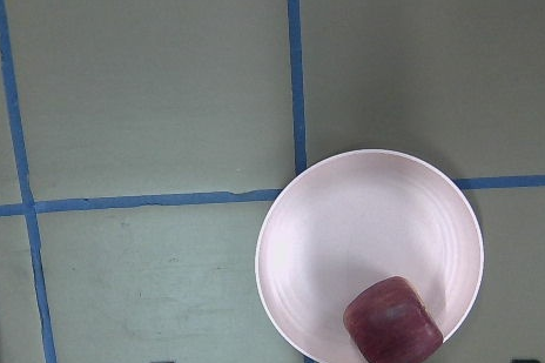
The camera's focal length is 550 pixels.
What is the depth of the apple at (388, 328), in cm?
42.6
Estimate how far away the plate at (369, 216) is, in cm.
46.8
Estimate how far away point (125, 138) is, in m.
0.467
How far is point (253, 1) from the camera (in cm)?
44.8
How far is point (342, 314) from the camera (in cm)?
50.0
